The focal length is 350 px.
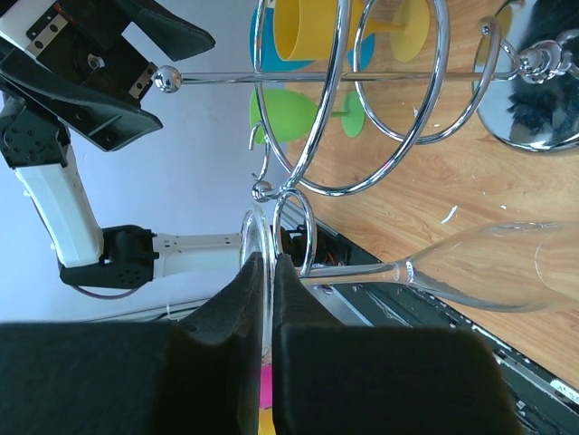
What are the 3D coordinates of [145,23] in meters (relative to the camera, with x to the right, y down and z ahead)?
(-0.131, -0.178, 0.323)

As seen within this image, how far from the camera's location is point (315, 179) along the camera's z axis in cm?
76.6

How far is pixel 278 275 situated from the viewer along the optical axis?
0.378 ft

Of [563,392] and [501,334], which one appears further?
[501,334]

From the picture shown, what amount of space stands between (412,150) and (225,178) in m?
0.587

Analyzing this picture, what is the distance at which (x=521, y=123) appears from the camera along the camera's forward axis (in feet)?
0.980

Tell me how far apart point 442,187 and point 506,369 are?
206mm

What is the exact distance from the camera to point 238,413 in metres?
0.067

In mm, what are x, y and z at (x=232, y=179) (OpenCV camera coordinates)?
(-146, -95, 953)

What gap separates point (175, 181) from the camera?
90.1 cm

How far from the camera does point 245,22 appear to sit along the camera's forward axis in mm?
849

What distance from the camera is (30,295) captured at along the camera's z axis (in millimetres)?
854

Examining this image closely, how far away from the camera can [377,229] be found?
55.9cm

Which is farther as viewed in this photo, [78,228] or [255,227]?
[78,228]

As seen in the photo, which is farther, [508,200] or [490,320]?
[490,320]

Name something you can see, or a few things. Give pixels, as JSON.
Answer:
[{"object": "bowl", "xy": [507, 272]}, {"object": "stem", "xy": [362, 272]}]

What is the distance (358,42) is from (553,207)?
0.220 m

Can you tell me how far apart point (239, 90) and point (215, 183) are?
24.7 cm
